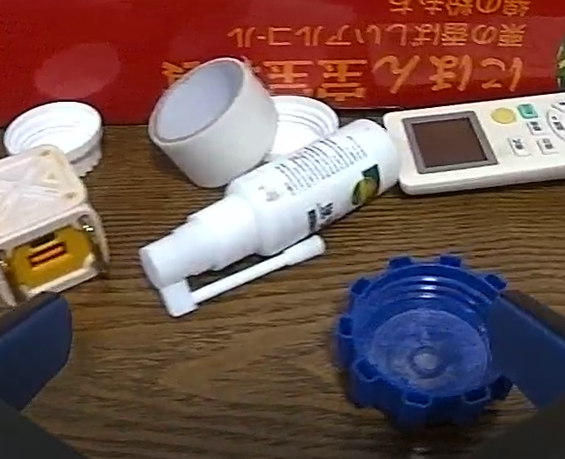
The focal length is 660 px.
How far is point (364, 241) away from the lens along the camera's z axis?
22.8 centimetres

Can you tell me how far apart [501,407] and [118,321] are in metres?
0.120

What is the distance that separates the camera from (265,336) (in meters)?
0.201

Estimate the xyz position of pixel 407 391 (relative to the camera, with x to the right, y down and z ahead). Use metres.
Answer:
(0.031, 0.041, 0.160)

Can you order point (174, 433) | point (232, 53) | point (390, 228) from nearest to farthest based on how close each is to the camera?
1. point (174, 433)
2. point (390, 228)
3. point (232, 53)

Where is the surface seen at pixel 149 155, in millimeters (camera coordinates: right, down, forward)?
(-55, -30, 265)

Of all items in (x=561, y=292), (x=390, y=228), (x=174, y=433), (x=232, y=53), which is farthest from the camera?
(x=232, y=53)

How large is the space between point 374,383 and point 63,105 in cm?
17.8

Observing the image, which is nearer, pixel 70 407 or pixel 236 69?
pixel 70 407

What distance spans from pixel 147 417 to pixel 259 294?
0.055 meters

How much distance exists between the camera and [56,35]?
246mm

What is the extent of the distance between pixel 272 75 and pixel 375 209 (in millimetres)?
71

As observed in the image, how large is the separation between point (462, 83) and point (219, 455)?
18.1cm

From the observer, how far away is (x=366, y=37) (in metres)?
0.248

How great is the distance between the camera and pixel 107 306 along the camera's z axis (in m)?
0.209

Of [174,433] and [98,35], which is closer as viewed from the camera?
[174,433]

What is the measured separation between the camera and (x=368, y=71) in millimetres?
261

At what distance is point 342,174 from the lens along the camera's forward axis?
218mm

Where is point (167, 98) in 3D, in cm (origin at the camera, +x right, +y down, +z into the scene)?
(-4.5, -5.1, 25.1)

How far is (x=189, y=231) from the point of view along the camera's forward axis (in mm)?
203

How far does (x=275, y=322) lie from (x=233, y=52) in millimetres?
112

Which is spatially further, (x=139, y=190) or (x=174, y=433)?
(x=139, y=190)

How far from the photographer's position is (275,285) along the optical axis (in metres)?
0.215
